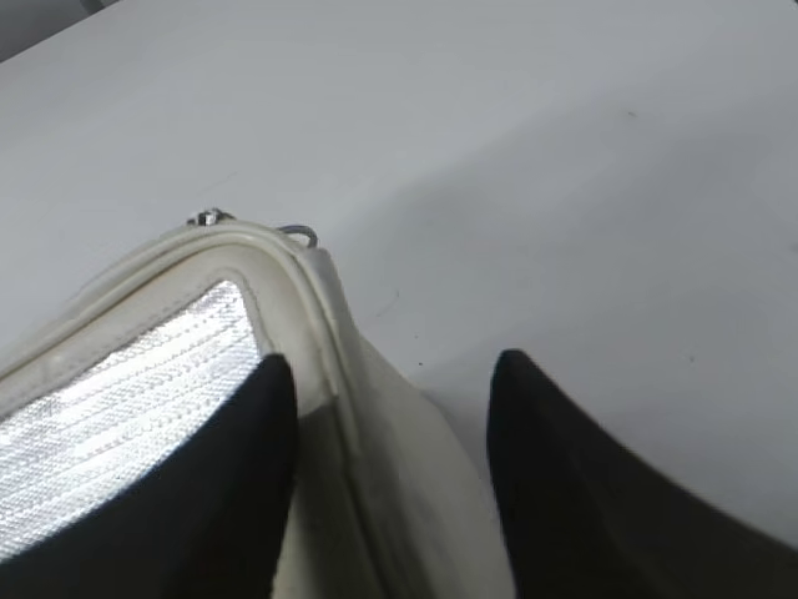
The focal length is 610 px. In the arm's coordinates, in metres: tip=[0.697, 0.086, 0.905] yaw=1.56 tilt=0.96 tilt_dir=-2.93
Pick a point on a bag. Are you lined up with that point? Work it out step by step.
Bag: pixel (147, 406)
Spot straight below the gripper: (488, 499)
Gap right in the image ≈ -0.062 m
Gap up in the image ≈ 0.007 m
Image right, in the arm's axes = (cos(yaw), sin(yaw)) = (cos(1.56), sin(1.56)) = (0.011, 1.000)
Image up, in the arm's axes = (-sin(yaw), cos(yaw)) = (-1.000, 0.011)
Move = gap right × image right + gap up × image up = -0.062 × (0.011, 1.000) + 0.007 × (-1.000, 0.011) = (-0.008, -0.062) m
Goal = tip + move = (0.697, 0.086) + (-0.008, -0.062) = (0.689, 0.024) m
Length of the move = √((-0.008)² + (-0.062)²) = 0.063 m
Lined up (within 0.02 m)? 0.063 ≥ 0.02, so no
